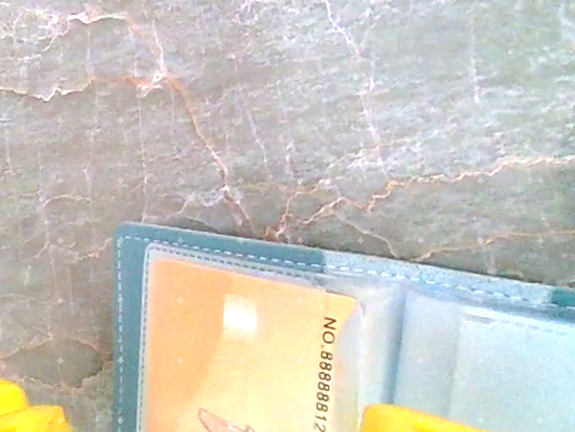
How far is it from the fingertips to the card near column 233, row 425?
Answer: approx 4.3 cm
